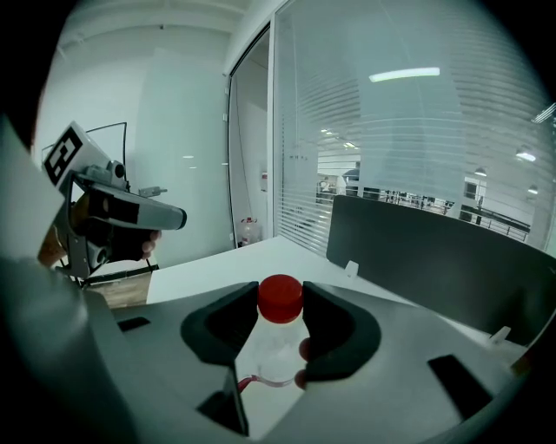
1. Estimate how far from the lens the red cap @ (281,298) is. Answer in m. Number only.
0.084
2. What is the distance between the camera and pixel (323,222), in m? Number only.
0.499
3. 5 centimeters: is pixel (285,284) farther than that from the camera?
yep
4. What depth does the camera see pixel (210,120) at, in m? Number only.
1.116
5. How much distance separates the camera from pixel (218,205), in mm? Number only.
1402
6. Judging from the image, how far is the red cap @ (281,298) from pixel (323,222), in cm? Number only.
45.1
